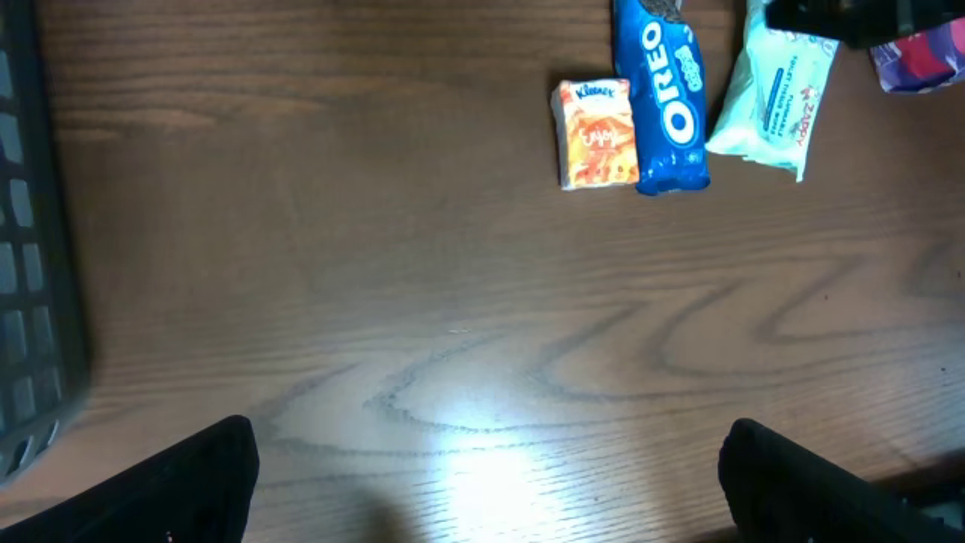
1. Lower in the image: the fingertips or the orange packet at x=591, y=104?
The fingertips
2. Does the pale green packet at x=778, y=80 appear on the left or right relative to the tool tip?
Right
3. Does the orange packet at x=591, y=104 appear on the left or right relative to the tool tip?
Right
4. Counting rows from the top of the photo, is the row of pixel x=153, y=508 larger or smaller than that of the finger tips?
Larger
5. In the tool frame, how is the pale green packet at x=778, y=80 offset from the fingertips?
Right 8.7 inches, then up 1.6 inches, then forward 12.7 inches
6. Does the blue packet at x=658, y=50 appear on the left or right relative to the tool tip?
Right
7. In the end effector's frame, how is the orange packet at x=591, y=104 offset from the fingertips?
Right 2.9 inches, then up 1.1 inches, then forward 11.2 inches
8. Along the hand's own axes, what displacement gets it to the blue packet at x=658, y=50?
Right 4.7 inches, then up 2.4 inches, then forward 11.8 inches
